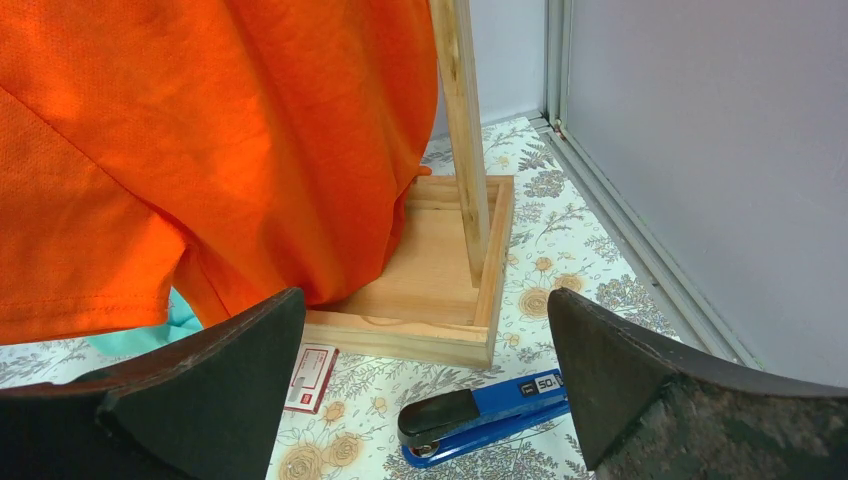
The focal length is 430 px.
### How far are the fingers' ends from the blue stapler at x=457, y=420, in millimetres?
approximately 224 millimetres

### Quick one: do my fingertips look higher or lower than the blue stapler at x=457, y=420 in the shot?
higher

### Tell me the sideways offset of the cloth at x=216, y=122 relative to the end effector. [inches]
left by 4.8 inches

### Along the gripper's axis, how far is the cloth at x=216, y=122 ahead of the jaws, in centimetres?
approximately 13.3 centimetres

